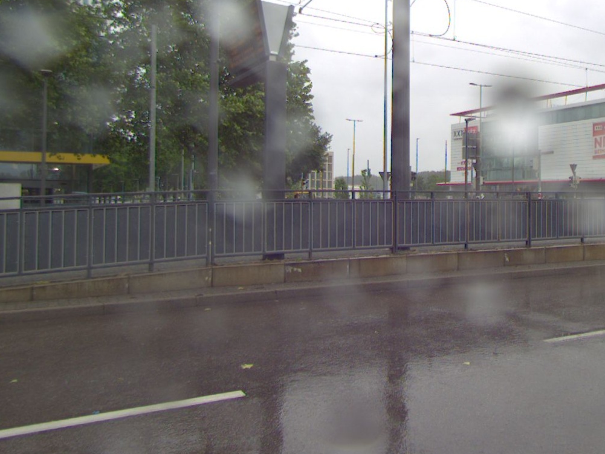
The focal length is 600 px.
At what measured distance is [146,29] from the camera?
7649mm

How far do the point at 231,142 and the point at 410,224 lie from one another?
94.7 feet

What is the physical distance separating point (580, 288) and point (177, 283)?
24.3 feet

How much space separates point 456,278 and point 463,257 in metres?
0.75

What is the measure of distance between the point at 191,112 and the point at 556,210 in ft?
95.2

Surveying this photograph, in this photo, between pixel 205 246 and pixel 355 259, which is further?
pixel 355 259

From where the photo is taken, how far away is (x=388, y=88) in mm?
9559

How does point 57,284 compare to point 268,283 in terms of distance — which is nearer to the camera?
point 57,284

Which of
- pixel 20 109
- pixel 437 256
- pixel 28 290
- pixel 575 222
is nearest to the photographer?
pixel 28 290

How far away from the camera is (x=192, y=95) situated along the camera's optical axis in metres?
36.2

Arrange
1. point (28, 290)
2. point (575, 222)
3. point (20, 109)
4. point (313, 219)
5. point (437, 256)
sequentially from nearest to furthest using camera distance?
point (28, 290) → point (313, 219) → point (437, 256) → point (575, 222) → point (20, 109)

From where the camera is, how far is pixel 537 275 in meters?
9.44

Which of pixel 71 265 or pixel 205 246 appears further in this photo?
pixel 205 246

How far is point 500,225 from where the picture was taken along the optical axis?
10.0m

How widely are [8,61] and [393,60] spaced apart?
28371 millimetres

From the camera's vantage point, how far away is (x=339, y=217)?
29.0 ft

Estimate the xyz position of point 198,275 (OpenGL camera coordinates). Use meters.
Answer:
(-1.29, -0.59, -7.89)

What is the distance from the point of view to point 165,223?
790 centimetres

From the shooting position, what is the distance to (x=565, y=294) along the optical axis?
10.7m

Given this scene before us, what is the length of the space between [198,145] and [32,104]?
9556 millimetres

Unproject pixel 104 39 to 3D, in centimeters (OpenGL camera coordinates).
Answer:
(-1203, 1109, -3793)

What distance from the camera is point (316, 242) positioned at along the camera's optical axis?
8742mm

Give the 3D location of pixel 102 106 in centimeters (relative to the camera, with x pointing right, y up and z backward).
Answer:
(-1157, 685, -3651)
